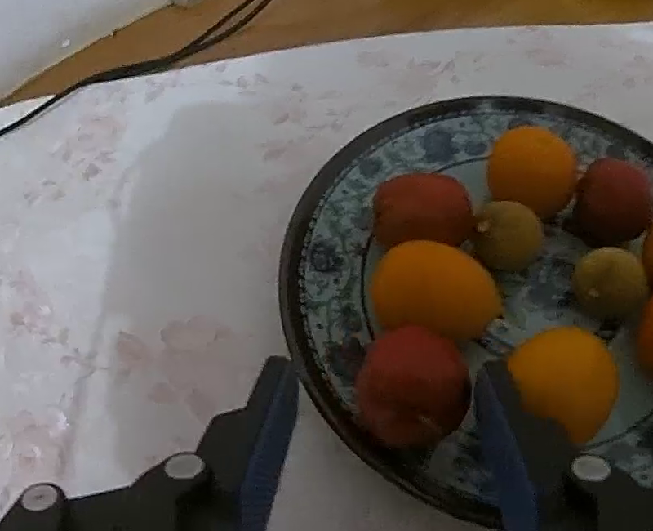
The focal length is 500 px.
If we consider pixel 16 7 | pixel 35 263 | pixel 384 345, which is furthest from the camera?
pixel 16 7

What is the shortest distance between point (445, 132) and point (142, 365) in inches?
5.98

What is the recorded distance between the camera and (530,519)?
67 millimetres

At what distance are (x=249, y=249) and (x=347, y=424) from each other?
87mm

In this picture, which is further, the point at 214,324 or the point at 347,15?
the point at 347,15

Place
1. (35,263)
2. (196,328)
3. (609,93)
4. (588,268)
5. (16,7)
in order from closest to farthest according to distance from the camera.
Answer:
1. (588,268)
2. (196,328)
3. (35,263)
4. (609,93)
5. (16,7)

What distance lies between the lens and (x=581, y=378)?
11.3cm

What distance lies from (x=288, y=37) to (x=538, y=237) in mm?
221

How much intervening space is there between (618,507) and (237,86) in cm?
26.8

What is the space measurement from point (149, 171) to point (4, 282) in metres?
0.09

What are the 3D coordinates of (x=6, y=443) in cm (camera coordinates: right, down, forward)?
(-12.1, 6.7, 15.1)

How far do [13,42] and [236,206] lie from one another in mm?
260

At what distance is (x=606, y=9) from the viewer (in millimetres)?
304

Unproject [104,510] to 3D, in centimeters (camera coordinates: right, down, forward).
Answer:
(-3.9, 4.2, 7.3)

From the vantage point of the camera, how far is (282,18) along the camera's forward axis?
317 mm

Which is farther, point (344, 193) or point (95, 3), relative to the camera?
point (95, 3)

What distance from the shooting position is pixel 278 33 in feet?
1.00

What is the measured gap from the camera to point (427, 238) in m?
0.15

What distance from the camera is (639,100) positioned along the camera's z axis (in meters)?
0.23

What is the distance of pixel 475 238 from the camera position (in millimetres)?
161

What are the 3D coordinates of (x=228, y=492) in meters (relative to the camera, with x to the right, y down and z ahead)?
(-0.017, 0.037, 0.076)

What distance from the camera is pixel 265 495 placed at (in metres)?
0.09

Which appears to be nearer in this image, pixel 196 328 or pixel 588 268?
pixel 588 268
